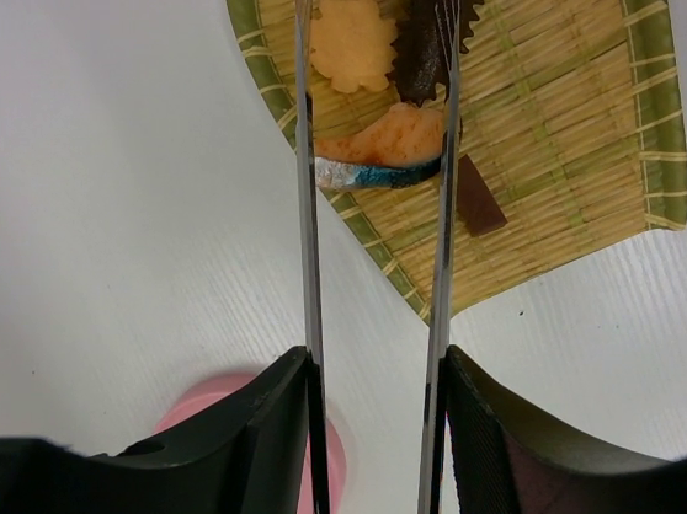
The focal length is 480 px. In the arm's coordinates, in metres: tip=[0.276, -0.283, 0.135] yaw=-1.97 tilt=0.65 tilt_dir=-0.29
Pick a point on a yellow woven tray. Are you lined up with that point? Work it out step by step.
Yellow woven tray: pixel (552, 123)
Where the gripper would land, going straight down: (392, 294)
Gap right in the image ~ 0.073 m
Gap up in the image ~ 0.080 m
Image right, in the arm's axes = (cos(yaw), sin(yaw)) = (cos(-1.97), sin(-1.97)) = (-0.389, -0.921)
Image up, in the arm's axes = (-sin(yaw), cos(yaw)) = (0.921, -0.389)
Move = gap right * image right + gap up * image up = 0.073 * (-0.389, -0.921) + 0.080 * (0.921, -0.389) = (0.045, -0.098) m
Target = tip + move = (0.276, -0.283) + (0.045, -0.098) = (0.321, -0.381) m
Distance to move = sqrt(0.045**2 + (-0.098)**2) = 0.108 m
Lined up (within 0.02 m)? 0.108 >= 0.02, so no
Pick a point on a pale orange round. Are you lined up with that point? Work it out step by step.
Pale orange round: pixel (353, 49)
Where the gripper would land, going straight down: (392, 294)
Gap right in the image ~ -0.017 m
Gap up in the image ~ 0.111 m
Image right, in the arm's axes = (cos(yaw), sin(yaw)) = (cos(-1.97), sin(-1.97)) = (-0.389, -0.921)
Image up, in the arm's axes = (-sin(yaw), cos(yaw)) = (0.921, -0.389)
Move = gap right * image right + gap up * image up = -0.017 * (-0.389, -0.921) + 0.111 * (0.921, -0.389) = (0.109, -0.028) m
Target = tip + move = (0.276, -0.283) + (0.109, -0.028) = (0.385, -0.311) m
Distance to move = sqrt(0.109**2 + (-0.028)**2) = 0.113 m
Lined up (within 0.02 m)? 0.113 >= 0.02, so no
